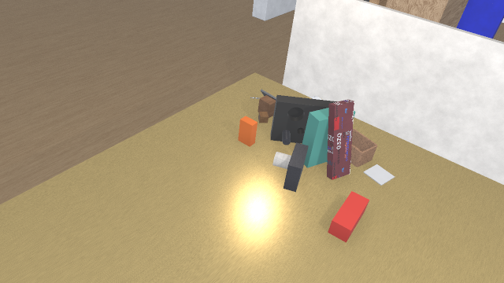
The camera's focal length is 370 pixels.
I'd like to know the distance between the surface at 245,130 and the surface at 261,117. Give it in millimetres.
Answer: 119
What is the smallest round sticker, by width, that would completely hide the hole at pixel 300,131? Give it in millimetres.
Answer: 21
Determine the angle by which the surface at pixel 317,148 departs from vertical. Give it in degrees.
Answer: 0
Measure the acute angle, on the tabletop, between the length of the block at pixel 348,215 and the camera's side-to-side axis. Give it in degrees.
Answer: 56
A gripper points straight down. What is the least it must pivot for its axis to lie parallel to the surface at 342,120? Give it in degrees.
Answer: 17
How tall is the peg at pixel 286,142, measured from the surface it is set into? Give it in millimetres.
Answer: 43
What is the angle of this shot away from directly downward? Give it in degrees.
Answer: 52
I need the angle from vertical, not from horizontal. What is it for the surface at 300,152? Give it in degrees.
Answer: 89
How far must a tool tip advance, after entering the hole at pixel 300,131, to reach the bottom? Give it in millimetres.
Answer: 22
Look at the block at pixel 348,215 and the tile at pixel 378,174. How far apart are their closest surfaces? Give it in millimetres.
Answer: 113
